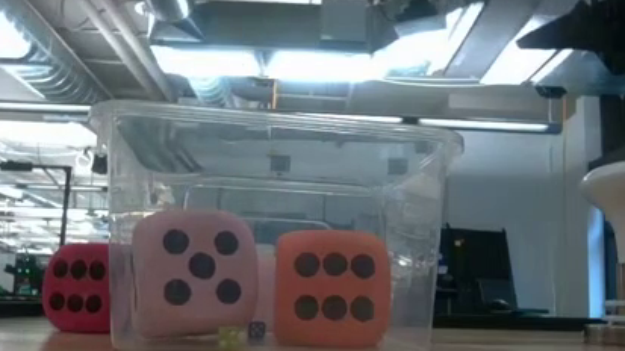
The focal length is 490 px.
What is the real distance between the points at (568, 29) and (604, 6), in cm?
3.8
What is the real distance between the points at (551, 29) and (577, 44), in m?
0.027
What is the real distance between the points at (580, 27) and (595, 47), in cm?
2.2
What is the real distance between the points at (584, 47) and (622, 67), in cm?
4.4
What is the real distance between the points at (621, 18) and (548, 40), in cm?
6.6
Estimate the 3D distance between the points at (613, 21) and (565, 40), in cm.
4.5
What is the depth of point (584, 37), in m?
0.427
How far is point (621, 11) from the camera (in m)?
0.430
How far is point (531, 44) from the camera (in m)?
0.444
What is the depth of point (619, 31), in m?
0.446
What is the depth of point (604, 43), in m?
0.427
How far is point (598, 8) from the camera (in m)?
0.443
